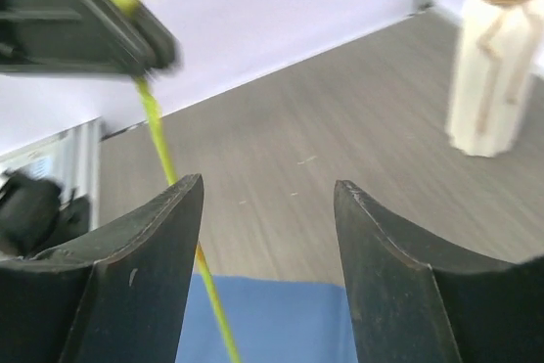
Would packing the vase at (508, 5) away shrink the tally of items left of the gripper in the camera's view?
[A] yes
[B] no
B
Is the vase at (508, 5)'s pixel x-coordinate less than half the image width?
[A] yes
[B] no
B
